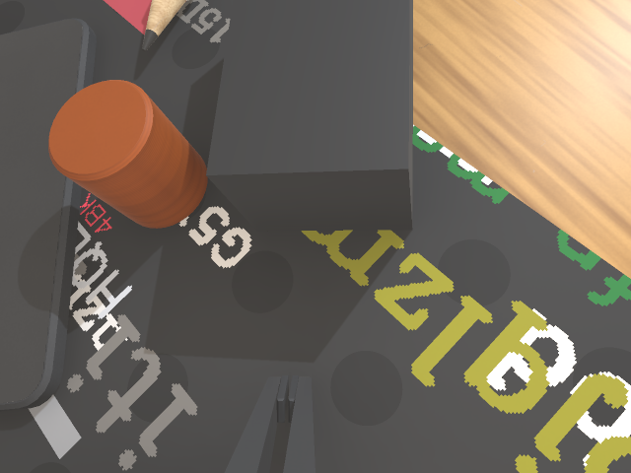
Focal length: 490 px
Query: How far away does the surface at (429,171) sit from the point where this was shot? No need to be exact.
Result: Around 0.16m.
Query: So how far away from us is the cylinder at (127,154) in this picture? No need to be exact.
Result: Around 0.14m.
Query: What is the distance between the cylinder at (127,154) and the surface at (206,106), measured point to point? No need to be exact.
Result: Close to 0.06m.
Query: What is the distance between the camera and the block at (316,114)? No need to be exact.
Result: The depth is 0.13m.
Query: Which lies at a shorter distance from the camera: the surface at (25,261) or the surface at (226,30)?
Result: The surface at (25,261) is closest.
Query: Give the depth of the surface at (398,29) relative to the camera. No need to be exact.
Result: The depth is 0.13m.
